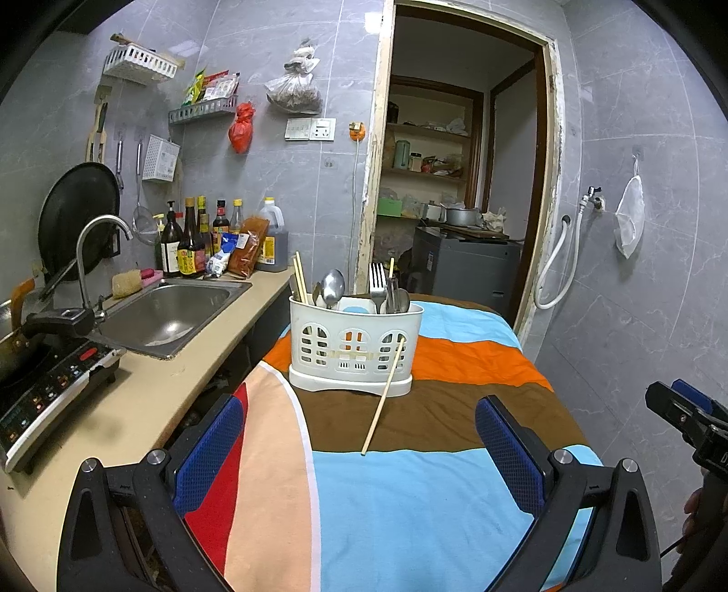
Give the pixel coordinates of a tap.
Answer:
(81, 262)

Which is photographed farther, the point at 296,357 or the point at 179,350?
the point at 179,350

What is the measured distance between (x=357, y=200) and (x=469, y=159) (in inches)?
62.23

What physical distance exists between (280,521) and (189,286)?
76.9 centimetres

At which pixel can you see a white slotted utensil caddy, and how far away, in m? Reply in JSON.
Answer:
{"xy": [355, 348], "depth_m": 0.374}

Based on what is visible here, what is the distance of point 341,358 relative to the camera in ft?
1.244

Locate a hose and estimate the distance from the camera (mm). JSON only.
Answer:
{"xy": [575, 255], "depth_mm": 794}

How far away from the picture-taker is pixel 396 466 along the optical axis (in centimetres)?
28.1

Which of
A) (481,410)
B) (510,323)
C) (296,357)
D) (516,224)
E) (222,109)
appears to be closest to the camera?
(481,410)

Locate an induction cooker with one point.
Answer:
(41, 391)

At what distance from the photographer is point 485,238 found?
4.501 ft

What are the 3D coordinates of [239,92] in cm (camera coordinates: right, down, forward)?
(-45.3, -84.2, 72.3)

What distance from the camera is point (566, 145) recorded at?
0.737 metres

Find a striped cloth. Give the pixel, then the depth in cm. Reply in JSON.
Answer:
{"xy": [409, 501], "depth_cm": 23.6}

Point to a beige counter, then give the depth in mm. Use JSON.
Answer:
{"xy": [136, 410], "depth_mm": 288}

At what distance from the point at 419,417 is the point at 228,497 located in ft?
0.847

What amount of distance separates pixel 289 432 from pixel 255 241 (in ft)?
2.282

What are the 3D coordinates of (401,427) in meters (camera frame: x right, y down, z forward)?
(0.053, 0.142, 0.341)

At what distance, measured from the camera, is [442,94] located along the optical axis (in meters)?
1.670

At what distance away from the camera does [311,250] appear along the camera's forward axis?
98.2 centimetres

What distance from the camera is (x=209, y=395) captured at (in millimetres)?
416

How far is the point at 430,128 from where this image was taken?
5.911ft

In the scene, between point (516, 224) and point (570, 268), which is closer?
point (570, 268)
